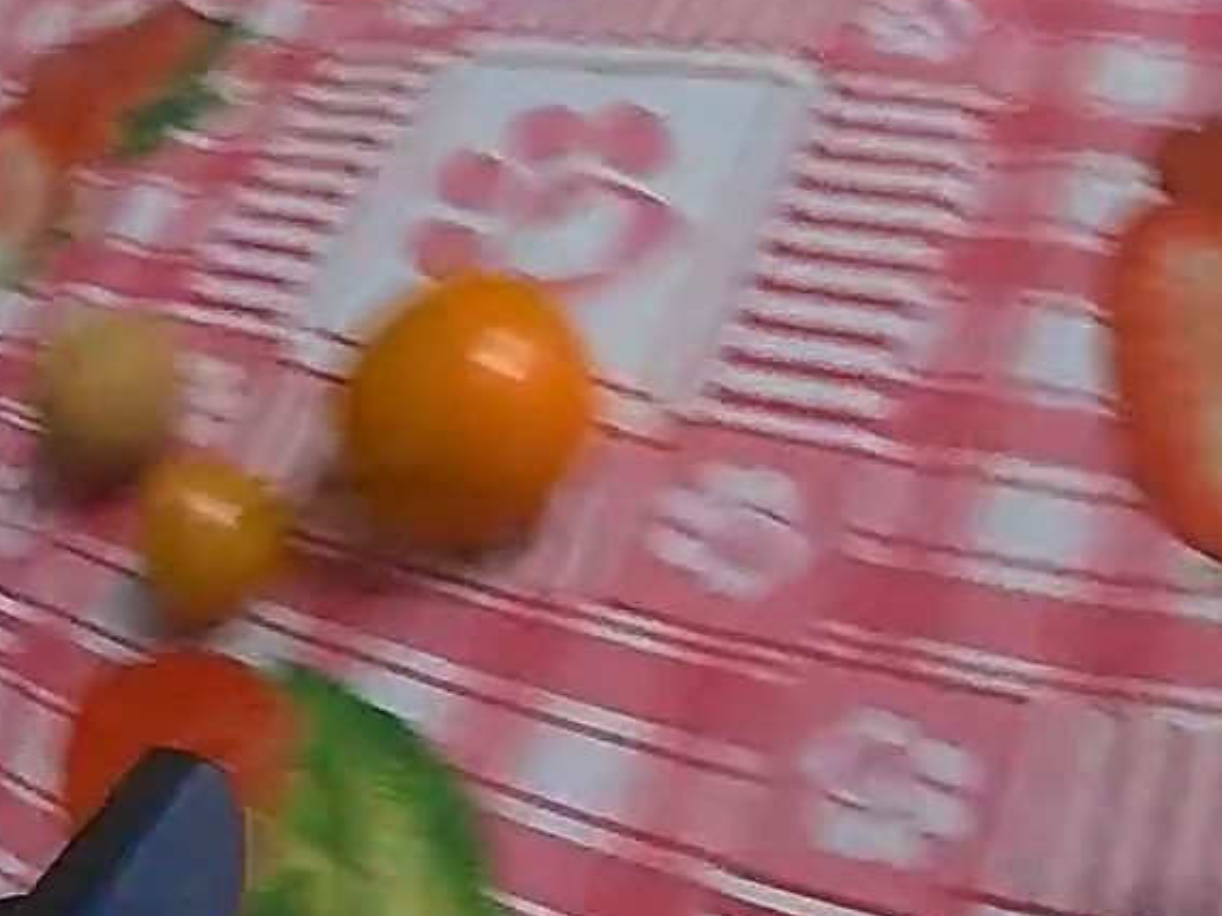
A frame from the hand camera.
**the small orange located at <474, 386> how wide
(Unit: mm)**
30 mm

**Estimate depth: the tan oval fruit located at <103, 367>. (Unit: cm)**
18.5 cm

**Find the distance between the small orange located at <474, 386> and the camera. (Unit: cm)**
15.7 cm

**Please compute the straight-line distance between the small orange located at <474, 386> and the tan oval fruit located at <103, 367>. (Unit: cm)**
7.4 cm

